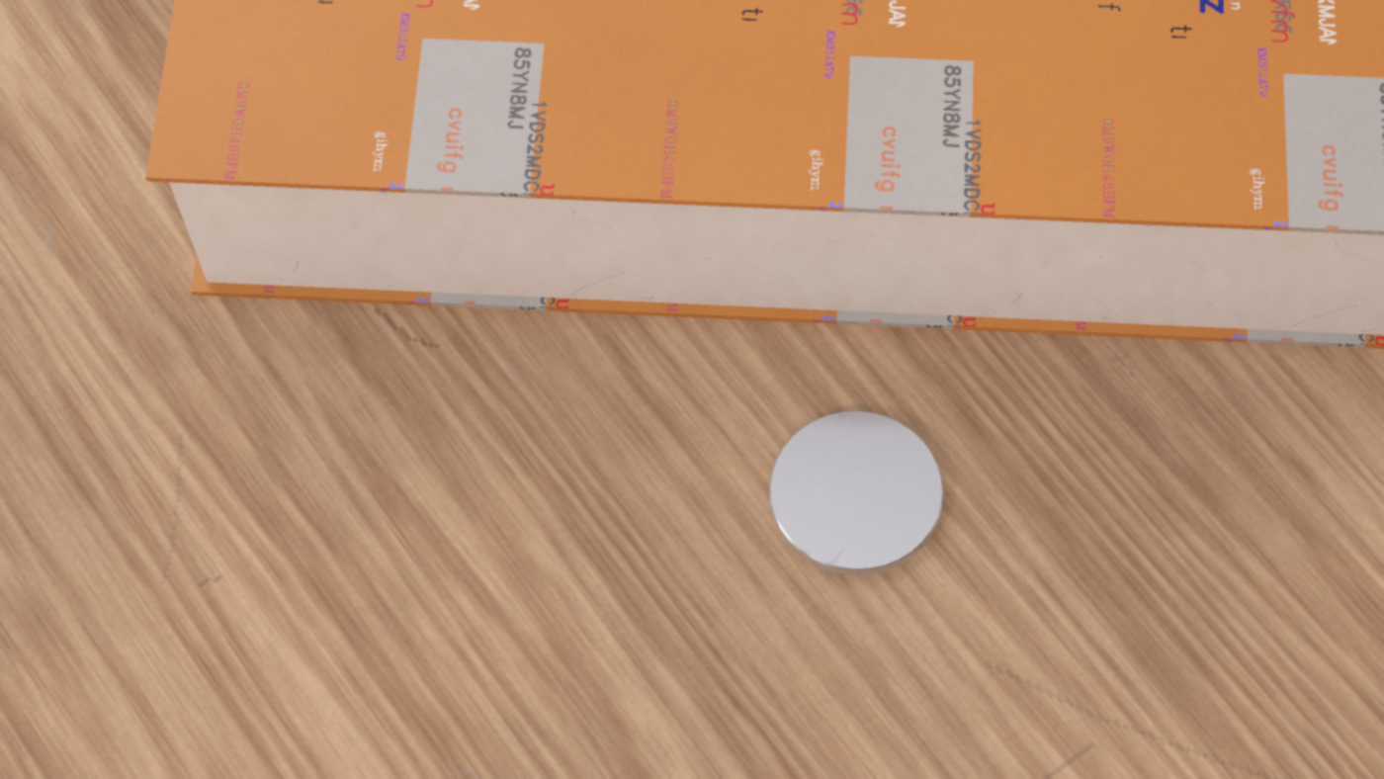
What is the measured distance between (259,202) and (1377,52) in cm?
14.0

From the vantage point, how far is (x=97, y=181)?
37.2 cm

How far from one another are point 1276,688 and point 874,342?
0.068 metres

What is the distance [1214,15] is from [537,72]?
0.085 m

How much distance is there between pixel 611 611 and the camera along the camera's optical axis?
34.4 cm

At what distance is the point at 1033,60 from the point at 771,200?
0.125 ft

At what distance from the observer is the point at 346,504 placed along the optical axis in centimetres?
35.1

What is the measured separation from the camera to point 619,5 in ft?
1.132

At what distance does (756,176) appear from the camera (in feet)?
1.097

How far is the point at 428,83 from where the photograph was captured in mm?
341

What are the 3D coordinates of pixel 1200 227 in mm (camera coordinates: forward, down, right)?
(334, -20, 62)

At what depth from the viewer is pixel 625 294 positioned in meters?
0.360

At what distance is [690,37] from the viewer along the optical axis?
1.125 feet

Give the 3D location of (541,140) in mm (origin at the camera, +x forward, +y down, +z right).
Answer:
(337, -30, -18)

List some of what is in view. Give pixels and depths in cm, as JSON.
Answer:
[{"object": "coin", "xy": [856, 492], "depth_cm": 34.8}]
